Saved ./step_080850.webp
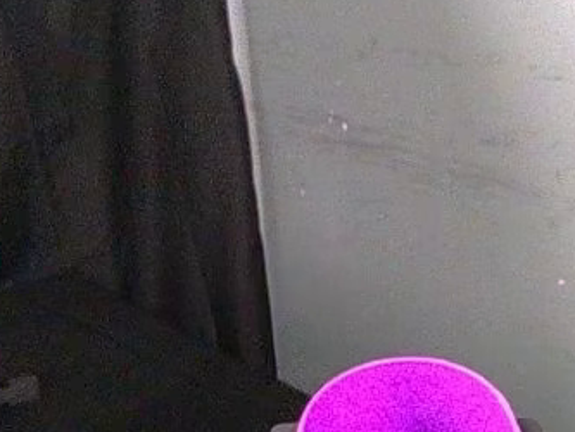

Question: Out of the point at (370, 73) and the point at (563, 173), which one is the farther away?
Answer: the point at (370, 73)

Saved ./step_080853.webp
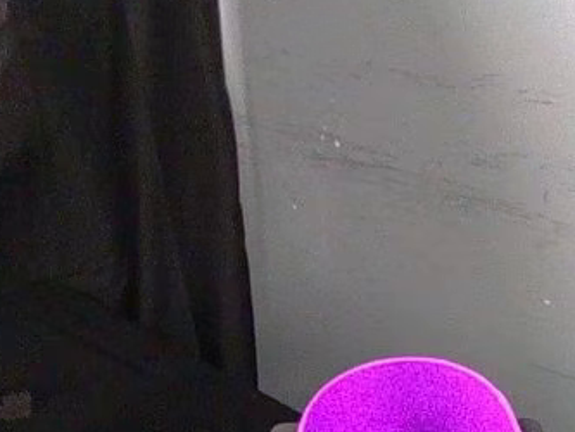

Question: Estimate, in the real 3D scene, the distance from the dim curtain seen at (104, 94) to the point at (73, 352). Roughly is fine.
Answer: 36 cm

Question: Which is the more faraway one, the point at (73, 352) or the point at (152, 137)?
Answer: the point at (152, 137)

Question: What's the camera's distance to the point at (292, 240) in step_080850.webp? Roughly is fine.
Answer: 107 cm

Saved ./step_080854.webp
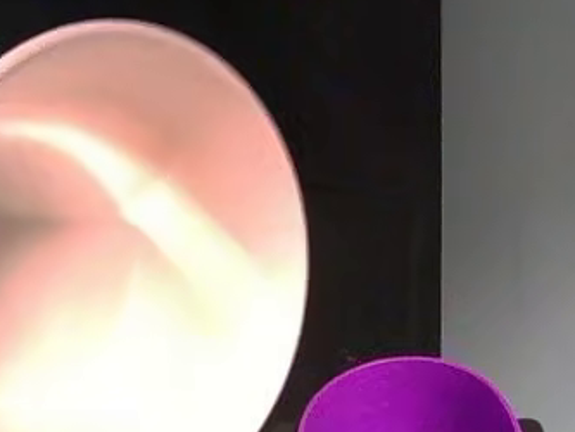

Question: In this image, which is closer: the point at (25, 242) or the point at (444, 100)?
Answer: the point at (25, 242)

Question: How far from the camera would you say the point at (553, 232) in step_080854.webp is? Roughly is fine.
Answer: 73 cm

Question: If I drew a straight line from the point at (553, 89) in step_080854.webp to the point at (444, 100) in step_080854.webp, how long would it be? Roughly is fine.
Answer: 14 cm

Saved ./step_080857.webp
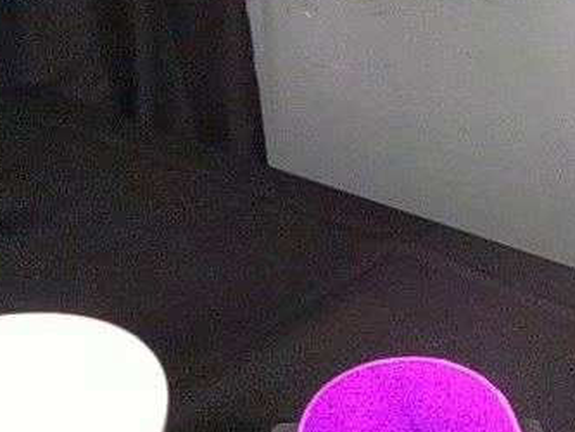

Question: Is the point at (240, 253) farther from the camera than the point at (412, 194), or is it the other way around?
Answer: the point at (412, 194)

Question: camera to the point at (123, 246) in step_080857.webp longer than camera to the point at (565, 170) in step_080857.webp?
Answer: no

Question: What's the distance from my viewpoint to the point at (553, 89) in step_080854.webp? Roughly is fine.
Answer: 74 cm

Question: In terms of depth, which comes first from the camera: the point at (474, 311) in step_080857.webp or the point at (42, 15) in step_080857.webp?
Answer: the point at (474, 311) in step_080857.webp

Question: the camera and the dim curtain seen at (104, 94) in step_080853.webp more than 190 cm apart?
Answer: no

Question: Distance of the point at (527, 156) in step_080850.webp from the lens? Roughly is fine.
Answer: 74 cm

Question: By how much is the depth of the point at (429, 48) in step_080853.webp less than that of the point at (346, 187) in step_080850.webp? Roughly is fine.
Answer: 16 cm

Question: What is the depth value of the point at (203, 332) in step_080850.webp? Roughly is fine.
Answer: 109 cm

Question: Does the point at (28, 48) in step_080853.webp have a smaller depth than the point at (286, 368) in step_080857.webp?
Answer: no

